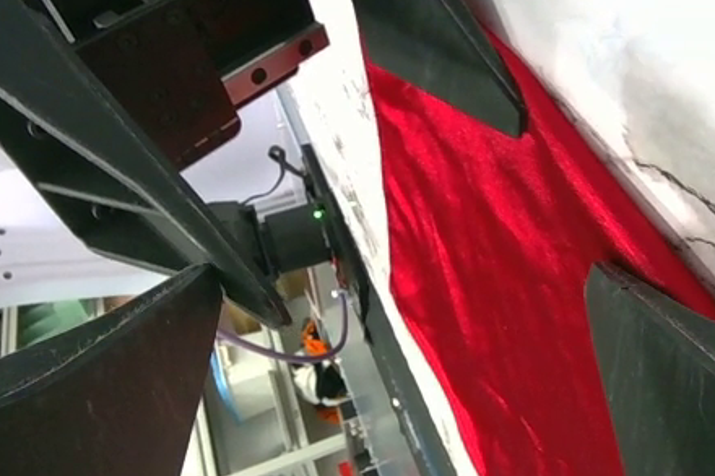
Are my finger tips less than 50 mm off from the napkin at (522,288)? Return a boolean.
False
